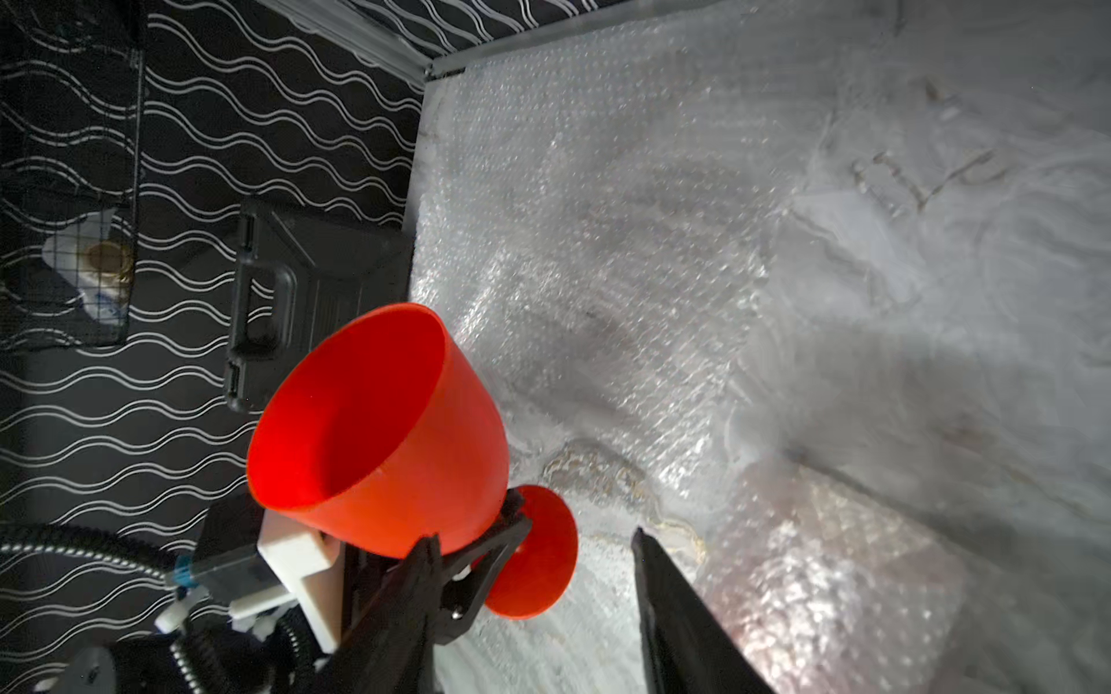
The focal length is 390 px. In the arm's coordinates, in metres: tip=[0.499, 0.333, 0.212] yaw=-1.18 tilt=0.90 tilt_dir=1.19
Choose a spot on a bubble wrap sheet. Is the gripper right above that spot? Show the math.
Bubble wrap sheet: at (765, 220)
Going straight down, the gripper lands at: (757, 460)
Offset right in the image ≈ 0.013 m
Offset up in the image ≈ 0.137 m
Image right, in the arm's axes = (cos(yaw), sin(yaw)) = (cos(-1.18), sin(-1.18)) = (0.381, -0.925)
Image up, in the arm's axes = (-sin(yaw), cos(yaw)) = (0.925, 0.381)
Move = offset right × image right + offset up × image up = 0.013 × (0.381, -0.925) + 0.137 × (0.925, 0.381) = (0.132, 0.040) m
Target = tip + move = (0.499, 0.333) + (0.132, 0.040) = (0.631, 0.373) m
Length of the move = √(0.132² + 0.040²) = 0.138 m
Lined up (within 0.02 m)? 0.138 ≥ 0.02, so no
